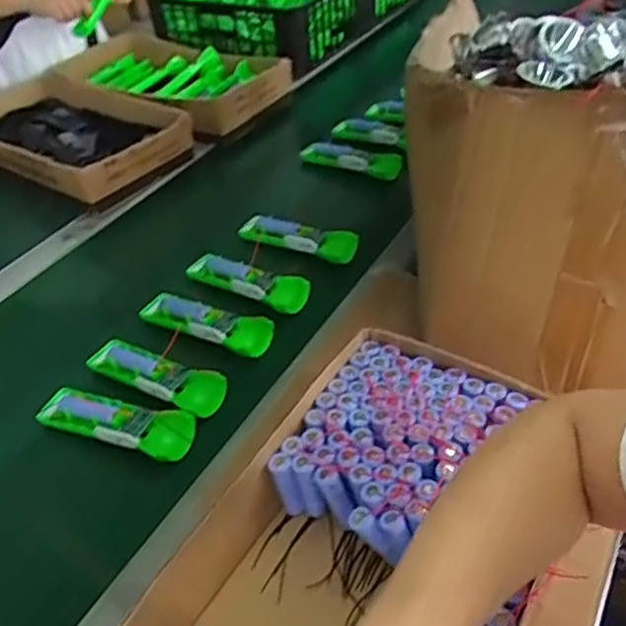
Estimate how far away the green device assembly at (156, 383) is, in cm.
67.7
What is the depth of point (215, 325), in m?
0.72
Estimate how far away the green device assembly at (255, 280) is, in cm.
78.7
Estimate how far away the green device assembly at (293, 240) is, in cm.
84.3
